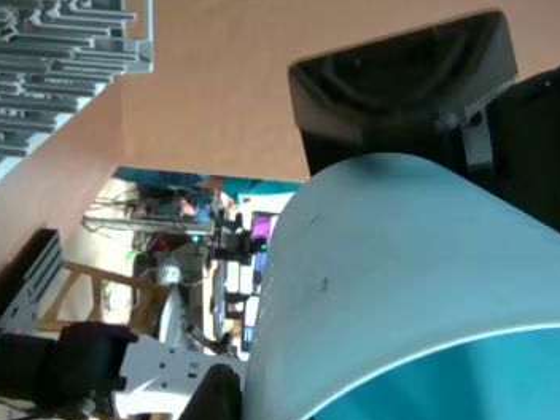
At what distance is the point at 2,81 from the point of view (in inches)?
14.62

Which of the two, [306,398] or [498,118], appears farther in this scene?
[498,118]

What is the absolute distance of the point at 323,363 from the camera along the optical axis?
6.1 cm

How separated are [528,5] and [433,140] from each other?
0.81 meters

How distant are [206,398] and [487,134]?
5.59 inches

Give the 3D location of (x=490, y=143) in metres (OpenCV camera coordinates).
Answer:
(0.071, -0.022, 0.181)

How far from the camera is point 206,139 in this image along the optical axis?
0.95m

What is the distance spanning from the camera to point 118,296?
259.6 cm

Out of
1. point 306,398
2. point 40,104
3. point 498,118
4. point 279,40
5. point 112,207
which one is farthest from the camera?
point 112,207

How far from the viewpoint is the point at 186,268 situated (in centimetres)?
278.0

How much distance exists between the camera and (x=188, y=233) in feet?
8.55

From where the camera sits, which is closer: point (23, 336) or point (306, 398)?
point (306, 398)

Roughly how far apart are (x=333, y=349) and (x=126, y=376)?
45.4 cm

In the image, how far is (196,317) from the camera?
2.66 meters

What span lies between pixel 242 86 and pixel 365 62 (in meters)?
0.77

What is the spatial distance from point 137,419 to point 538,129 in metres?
0.48

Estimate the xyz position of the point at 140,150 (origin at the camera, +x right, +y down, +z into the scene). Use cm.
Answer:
(-26.4, -11.2, 95.8)

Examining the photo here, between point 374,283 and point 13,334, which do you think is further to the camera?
point 13,334

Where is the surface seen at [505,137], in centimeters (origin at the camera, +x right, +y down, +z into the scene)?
(7.5, -2.4, 17.9)

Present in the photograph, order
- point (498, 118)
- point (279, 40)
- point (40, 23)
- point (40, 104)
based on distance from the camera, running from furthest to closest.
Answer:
point (279, 40)
point (40, 23)
point (40, 104)
point (498, 118)

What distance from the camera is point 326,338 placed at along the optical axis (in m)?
0.07

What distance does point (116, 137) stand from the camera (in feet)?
2.97

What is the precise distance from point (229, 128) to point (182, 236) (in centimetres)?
210.9
